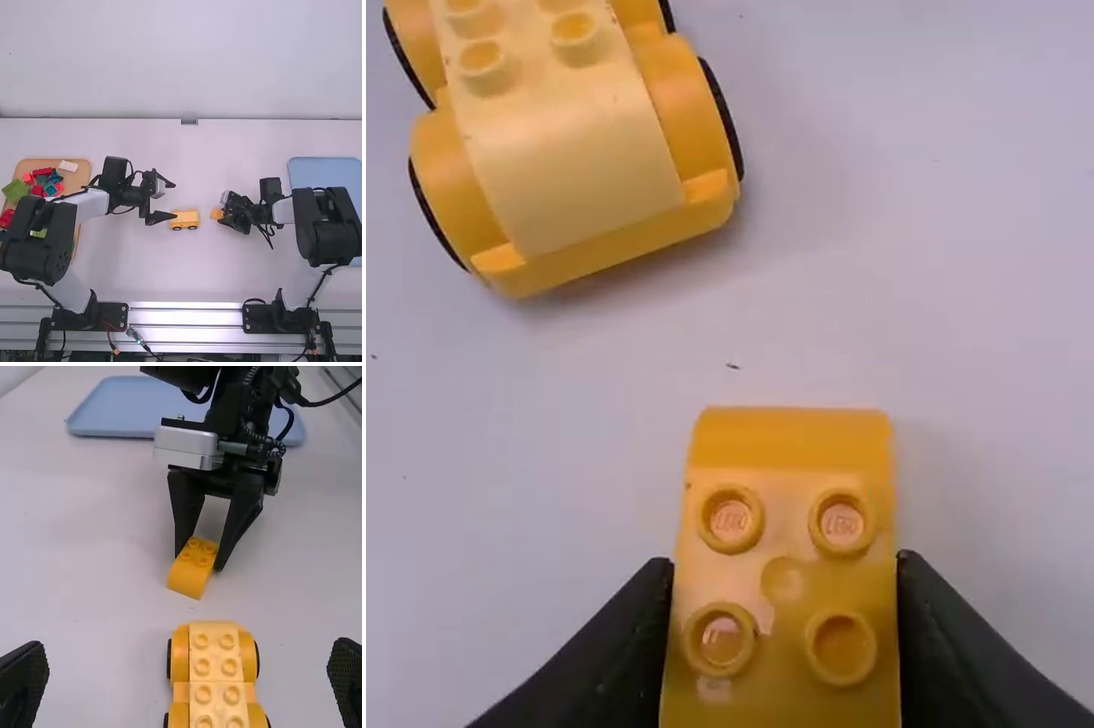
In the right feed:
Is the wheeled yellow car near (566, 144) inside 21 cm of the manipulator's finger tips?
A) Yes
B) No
A

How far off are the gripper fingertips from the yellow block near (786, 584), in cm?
1.6 cm

